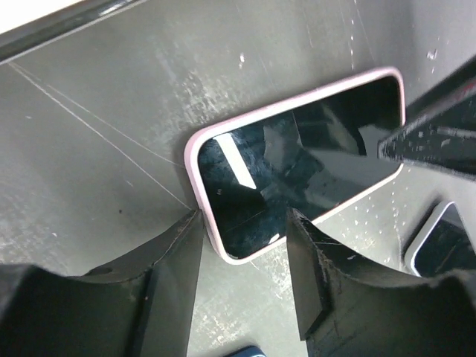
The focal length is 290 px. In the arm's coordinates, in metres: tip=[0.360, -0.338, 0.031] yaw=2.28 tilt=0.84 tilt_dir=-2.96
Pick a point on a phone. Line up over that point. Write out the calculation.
Phone: pixel (301, 152)
Spot straight below the gripper: (241, 215)
Offset right in the image ≈ 0.037 m
Offset up in the image ≈ 0.030 m
Image right, in the arm's axes = (cos(yaw), sin(yaw)) = (cos(2.28), sin(2.28)) = (-0.651, 0.759)
Image up, in the arm's axes = (-sin(yaw), cos(yaw)) = (-0.759, -0.651)
Move = offset right * image right + offset up * image up = 0.037 * (-0.651, 0.759) + 0.030 * (-0.759, -0.651) = (-0.047, 0.009) m
New position = tip + move = (0.360, -0.338) + (-0.047, 0.009) = (0.313, -0.329) m
Distance to move = sqrt((-0.047)^2 + 0.009^2) = 0.048 m
Lined up already (within 0.02 m)? 0.048 >= 0.02, so no
